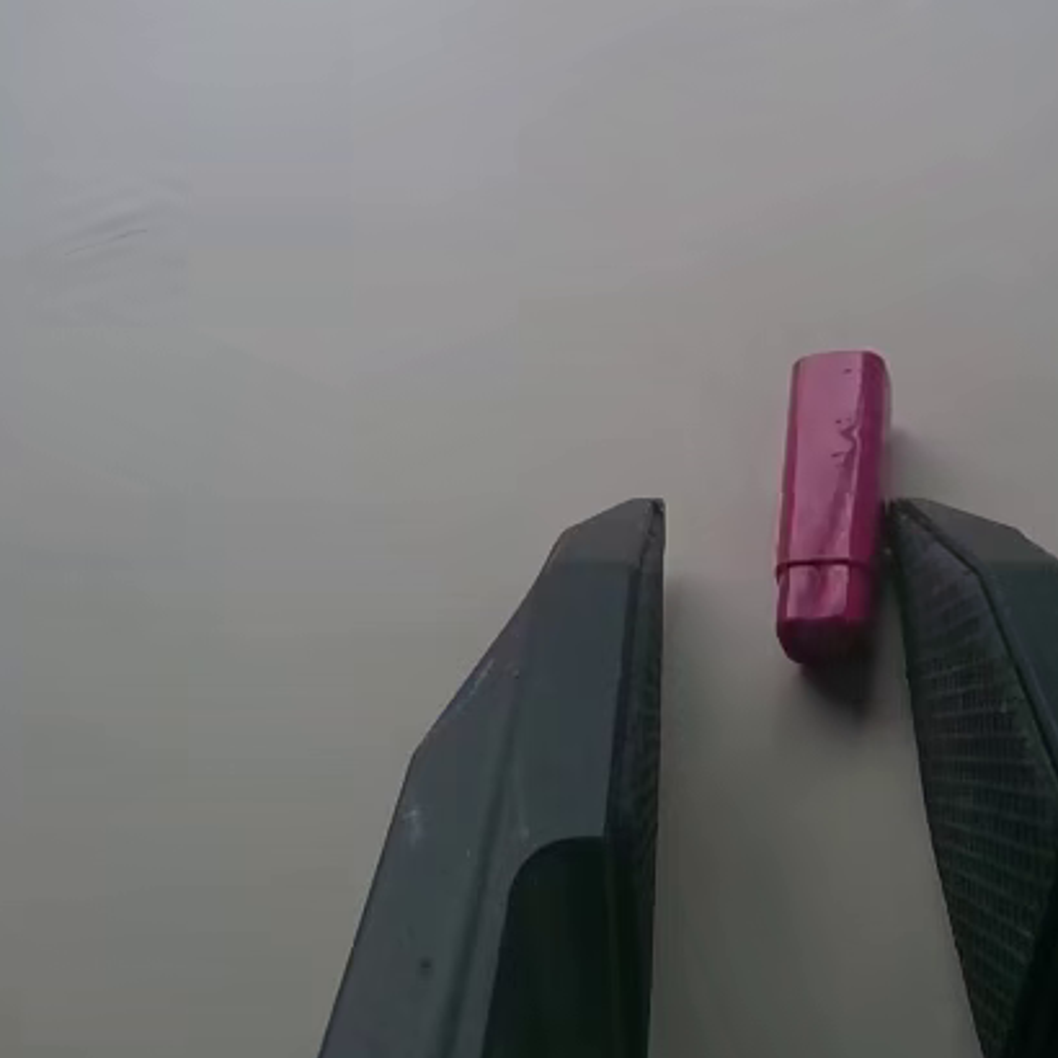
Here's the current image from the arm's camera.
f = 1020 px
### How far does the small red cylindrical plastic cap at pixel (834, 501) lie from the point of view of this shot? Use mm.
102 millimetres

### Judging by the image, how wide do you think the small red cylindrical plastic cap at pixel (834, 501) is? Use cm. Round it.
1 centimetre

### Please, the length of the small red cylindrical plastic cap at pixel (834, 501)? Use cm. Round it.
3 centimetres

